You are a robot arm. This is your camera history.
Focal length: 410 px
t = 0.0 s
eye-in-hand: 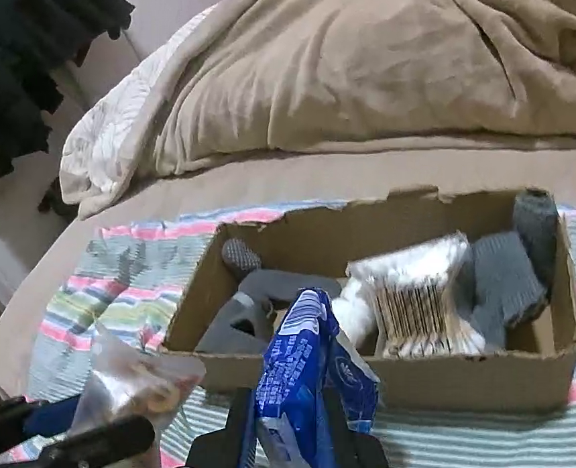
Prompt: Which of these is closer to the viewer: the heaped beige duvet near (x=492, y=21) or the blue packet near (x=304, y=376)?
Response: The blue packet.

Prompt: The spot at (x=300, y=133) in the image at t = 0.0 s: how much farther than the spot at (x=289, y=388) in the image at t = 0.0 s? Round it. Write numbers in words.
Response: Seventeen inches.

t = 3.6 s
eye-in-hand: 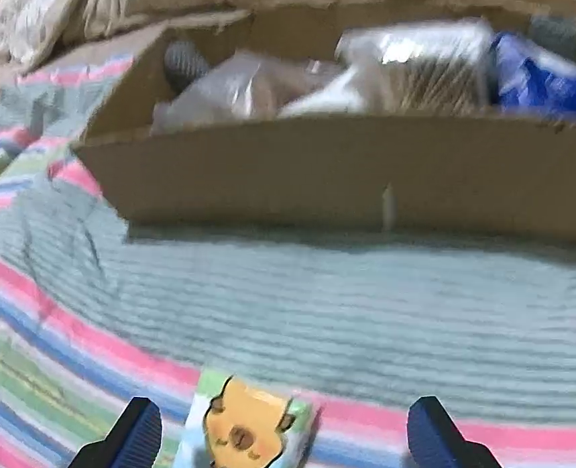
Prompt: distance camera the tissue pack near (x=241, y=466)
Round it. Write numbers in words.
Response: Five inches.

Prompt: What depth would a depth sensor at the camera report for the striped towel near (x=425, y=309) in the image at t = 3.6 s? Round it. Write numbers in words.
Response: Six inches.

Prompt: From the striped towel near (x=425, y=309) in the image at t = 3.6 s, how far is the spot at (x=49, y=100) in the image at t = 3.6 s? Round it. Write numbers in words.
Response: Sixteen inches.

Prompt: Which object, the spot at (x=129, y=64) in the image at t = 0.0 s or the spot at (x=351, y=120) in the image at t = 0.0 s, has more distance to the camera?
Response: The spot at (x=129, y=64) in the image at t = 0.0 s.

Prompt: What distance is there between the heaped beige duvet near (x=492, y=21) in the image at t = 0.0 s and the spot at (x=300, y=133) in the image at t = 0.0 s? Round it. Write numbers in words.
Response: Twelve inches.

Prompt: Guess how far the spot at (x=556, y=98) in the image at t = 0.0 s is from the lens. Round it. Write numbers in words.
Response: Fourteen inches.

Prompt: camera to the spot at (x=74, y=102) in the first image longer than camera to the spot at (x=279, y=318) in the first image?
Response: Yes.

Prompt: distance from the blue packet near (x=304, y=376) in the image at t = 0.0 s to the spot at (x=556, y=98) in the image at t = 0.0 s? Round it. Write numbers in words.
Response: Sixteen inches.

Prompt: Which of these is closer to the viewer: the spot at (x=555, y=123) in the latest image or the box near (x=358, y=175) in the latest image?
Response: The spot at (x=555, y=123) in the latest image.

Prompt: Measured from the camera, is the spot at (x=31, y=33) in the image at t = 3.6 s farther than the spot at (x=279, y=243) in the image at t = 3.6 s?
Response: Yes.

